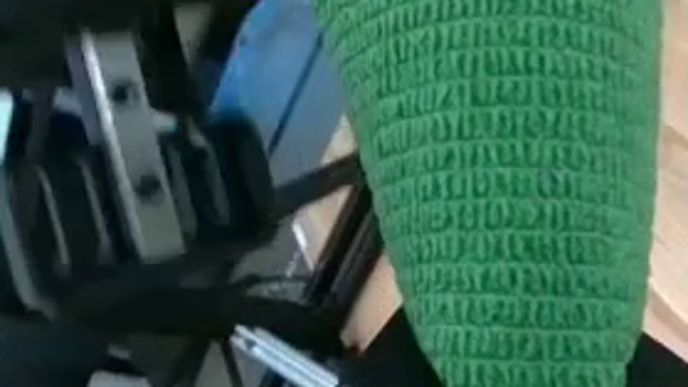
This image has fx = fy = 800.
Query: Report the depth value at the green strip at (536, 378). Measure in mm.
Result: Approximately 72 millimeters.
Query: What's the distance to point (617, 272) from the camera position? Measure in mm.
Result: Approximately 76 millimeters.
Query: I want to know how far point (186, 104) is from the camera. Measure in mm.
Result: Approximately 181 millimeters.
